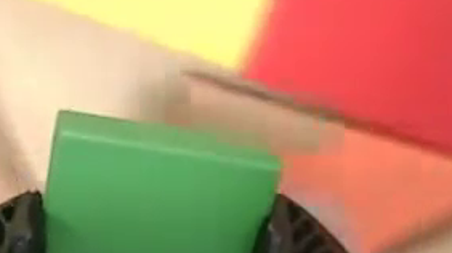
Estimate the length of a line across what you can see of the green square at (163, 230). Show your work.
Real span ≈ 3.6 cm
Edges: (44, 212), (253, 245)
Span in the image = √((253 - 44)² + (245 - 212)²) = 212 px
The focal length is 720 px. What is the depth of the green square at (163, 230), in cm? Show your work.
Depth = focal length × real span / span in the image = 720 × 3.6 / 212 = 12.2 cm
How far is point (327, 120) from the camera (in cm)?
14.0
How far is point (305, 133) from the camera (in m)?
0.139
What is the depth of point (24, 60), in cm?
13.9
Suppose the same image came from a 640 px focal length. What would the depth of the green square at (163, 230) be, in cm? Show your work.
Depth = focal length × real span / span in the image = 640 × 3.6 / 212 = 10.9 cm
